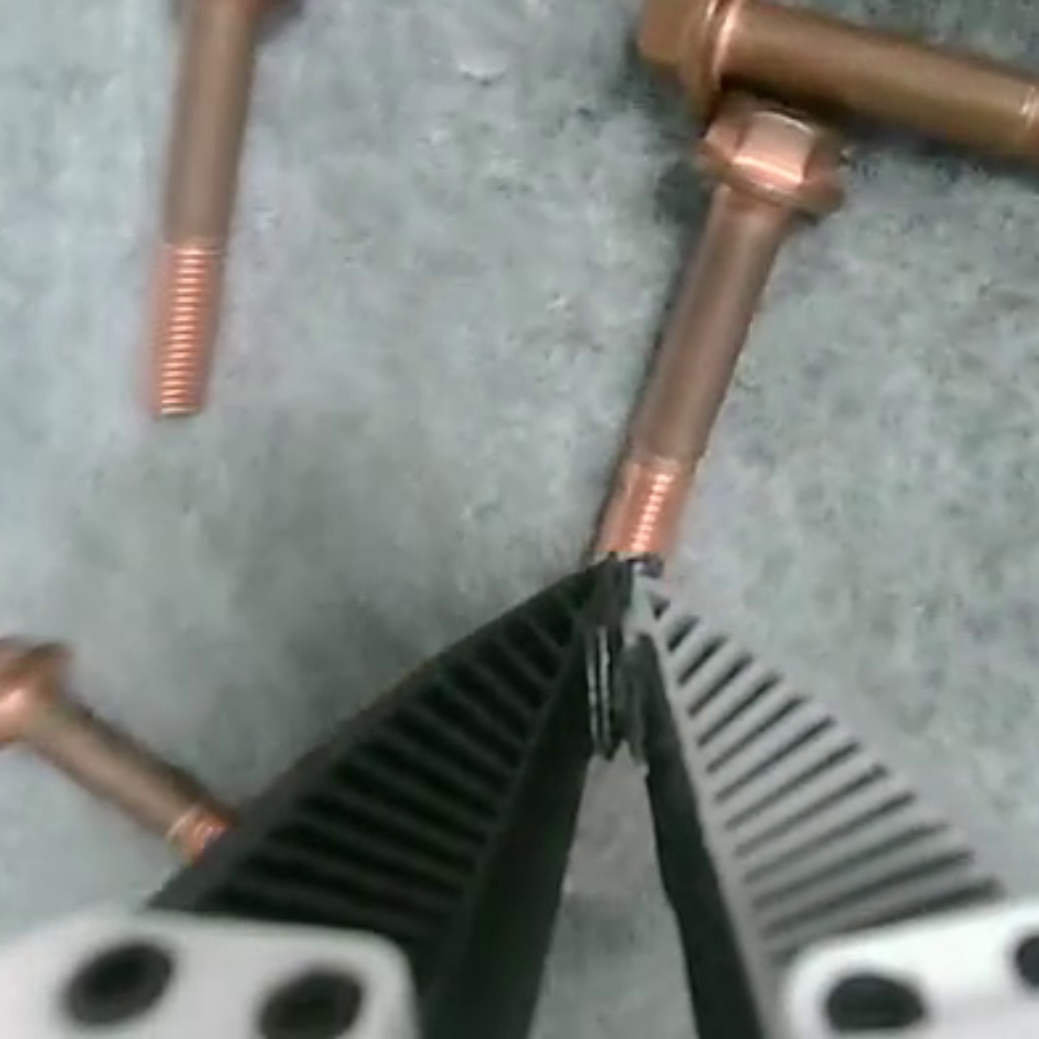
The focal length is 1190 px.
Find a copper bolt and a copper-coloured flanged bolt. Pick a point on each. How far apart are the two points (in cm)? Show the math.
Copper bolt: pixel (772, 165), depth ≈ 14.0 cm
Copper-coloured flanged bolt: pixel (714, 33), depth ≈ 14.2 cm
Offset across the image ≈ 1.7 cm
Depth offset = 14.2 - 14.0 = 0.2 cm
Straight-line distance = √(offset across the image² + depth offset²) = √(1.7² + 0.2²) = 1.7 cm
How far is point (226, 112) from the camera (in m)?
0.17
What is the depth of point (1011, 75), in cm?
13.6
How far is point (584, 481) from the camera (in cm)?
16.8
